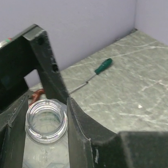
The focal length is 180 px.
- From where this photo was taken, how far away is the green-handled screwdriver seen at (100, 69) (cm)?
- 72.5cm
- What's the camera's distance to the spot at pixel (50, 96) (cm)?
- 20.4cm
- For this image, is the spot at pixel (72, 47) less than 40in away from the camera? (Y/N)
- Y
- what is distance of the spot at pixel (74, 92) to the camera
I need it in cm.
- 68.8cm
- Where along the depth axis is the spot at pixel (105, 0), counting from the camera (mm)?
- 713mm
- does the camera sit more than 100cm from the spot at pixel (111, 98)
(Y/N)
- N
